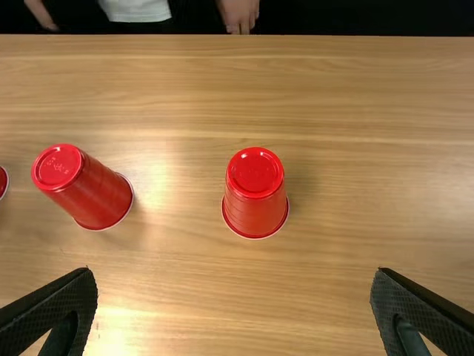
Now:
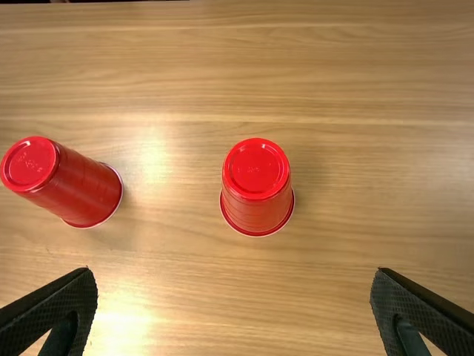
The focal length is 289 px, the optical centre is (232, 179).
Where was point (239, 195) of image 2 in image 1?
[241, 194]
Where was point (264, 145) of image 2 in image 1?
[262, 153]
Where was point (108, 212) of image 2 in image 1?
[119, 216]
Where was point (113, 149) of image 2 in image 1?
[125, 160]
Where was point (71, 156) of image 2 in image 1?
[93, 163]
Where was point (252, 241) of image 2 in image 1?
[250, 243]
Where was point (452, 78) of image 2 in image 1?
[425, 104]
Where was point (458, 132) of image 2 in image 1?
[431, 149]
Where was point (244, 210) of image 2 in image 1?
[244, 209]
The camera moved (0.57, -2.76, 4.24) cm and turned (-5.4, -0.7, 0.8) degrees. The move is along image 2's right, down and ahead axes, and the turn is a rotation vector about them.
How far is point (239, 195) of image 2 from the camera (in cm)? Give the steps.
Same point in image 1: (241, 194)
Lens distortion: small
With the camera's turn undone = (241, 194) rotated by (5.4, 0.7, -0.8) degrees = (245, 167)
Parallax in y = 167 - 195 = -28 px
Pixels from centre = 167 - 179 = -12 px
Depth = (focal length × move down - pixels from centre × move ahead) / parallax = (289 × (-2.76) - (-12) × 4.24) / (-28) = (-797.64 - (-50.88)) / (-28) = -746.76 / (-28) = 26.7 cm
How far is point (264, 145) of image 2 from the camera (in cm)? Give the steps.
Same point in image 1: (262, 153)
Lens distortion: small
With the camera's turn undone = (262, 153) rotated by (5.4, 0.7, -0.8) degrees = (265, 125)
Parallax in y = 125 - 145 = -20 px
Pixels from centre = 125 - 179 = -54 px
Depth = (focal length × move down - pixels from centre × move ahead) / parallax = (289 × (-2.76) - (-54) × 4.24) / (-20) = (-797.64 - (-228.96)) / (-20) = -568.68 / (-20) = 28.4 cm
